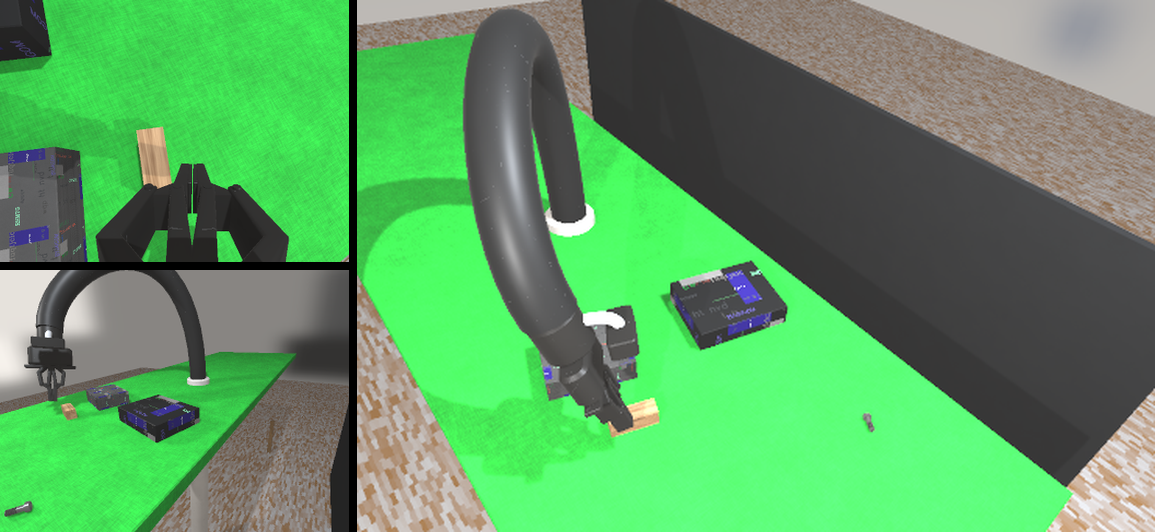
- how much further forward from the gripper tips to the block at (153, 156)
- ~0.019 m.
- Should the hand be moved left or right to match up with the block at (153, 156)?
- Left.
